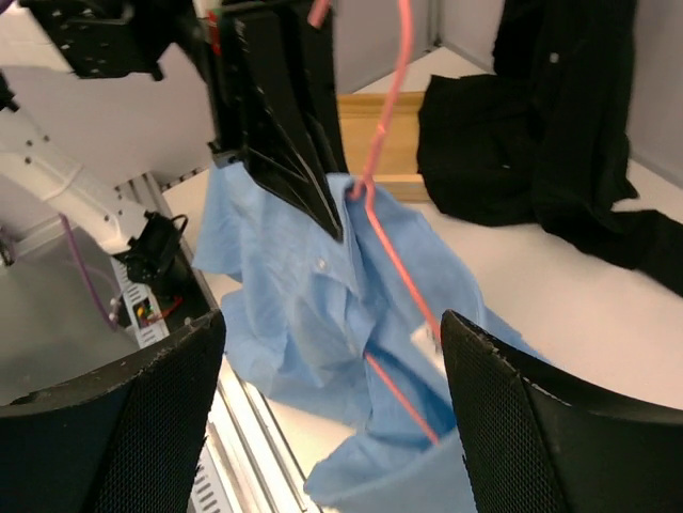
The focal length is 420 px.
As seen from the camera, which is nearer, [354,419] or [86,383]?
[86,383]

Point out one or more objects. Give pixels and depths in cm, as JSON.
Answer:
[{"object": "shirt", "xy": [288, 310], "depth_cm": 35.3}]

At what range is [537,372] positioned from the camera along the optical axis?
92mm

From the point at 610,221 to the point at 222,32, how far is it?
0.49 metres

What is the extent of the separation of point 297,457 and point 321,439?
0.04 meters

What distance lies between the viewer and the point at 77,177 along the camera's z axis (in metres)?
0.49

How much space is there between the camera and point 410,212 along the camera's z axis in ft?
0.73

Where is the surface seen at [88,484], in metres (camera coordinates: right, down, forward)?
(-0.040, 0.036, 0.066)

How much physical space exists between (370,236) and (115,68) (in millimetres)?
226

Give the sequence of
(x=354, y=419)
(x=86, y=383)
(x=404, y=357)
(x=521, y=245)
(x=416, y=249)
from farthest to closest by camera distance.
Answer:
(x=521, y=245) → (x=354, y=419) → (x=404, y=357) → (x=416, y=249) → (x=86, y=383)

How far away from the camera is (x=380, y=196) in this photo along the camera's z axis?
8.49 inches

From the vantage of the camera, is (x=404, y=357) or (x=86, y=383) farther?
(x=404, y=357)

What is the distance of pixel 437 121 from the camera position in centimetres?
77.6

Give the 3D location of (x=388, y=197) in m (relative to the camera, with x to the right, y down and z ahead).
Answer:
(0.025, -0.033, 0.217)

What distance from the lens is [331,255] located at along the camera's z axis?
258 millimetres

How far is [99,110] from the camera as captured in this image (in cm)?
72.9

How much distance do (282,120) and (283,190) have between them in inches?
2.04

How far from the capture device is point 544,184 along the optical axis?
512mm
